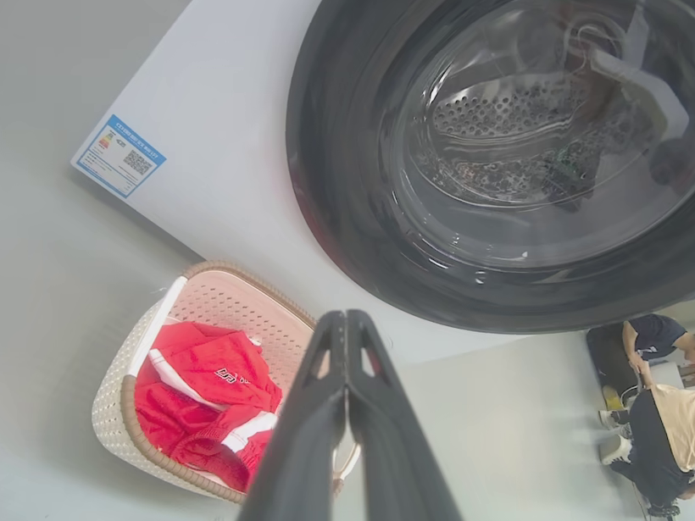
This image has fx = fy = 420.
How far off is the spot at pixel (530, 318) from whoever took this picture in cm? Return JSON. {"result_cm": 48.6}
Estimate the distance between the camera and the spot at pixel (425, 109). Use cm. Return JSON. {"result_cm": 40.2}
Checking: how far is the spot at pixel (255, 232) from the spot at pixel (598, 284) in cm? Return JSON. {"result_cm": 42.3}
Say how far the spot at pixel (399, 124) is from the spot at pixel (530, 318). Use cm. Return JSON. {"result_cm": 27.4}
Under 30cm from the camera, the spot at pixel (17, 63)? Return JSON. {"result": false}
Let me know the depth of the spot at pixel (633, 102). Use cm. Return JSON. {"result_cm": 37.3}
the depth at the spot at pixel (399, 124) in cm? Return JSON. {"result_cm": 40.1}
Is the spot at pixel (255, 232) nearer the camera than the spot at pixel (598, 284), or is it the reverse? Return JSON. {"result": "spot at pixel (598, 284)"}
